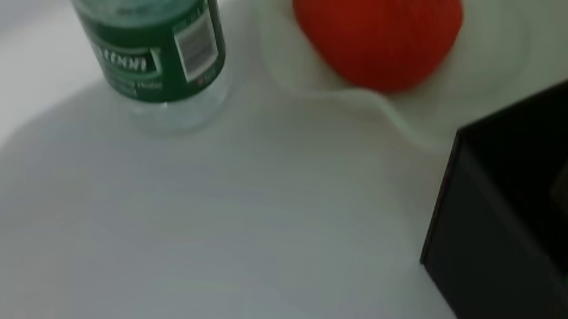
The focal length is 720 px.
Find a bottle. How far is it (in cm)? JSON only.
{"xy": [154, 34], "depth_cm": 29.8}
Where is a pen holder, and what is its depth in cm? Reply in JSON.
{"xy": [535, 274], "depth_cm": 23.4}
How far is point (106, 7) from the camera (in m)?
0.29
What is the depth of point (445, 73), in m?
0.38
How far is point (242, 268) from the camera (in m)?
0.33
